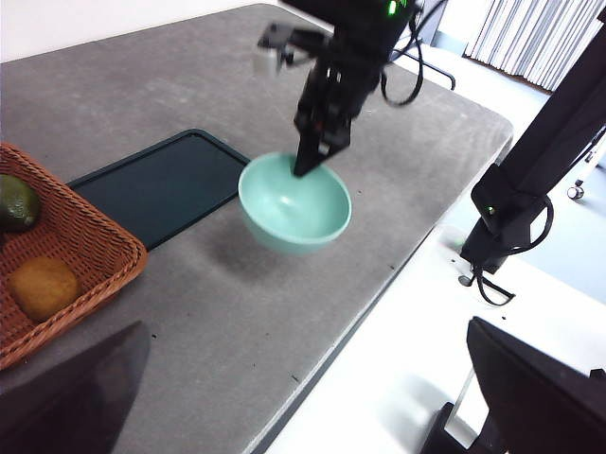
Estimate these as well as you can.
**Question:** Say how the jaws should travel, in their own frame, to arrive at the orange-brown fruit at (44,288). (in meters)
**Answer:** left 0.259 m; down 0.131 m; forward 0.267 m

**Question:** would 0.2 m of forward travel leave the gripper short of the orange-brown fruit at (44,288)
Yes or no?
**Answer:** yes

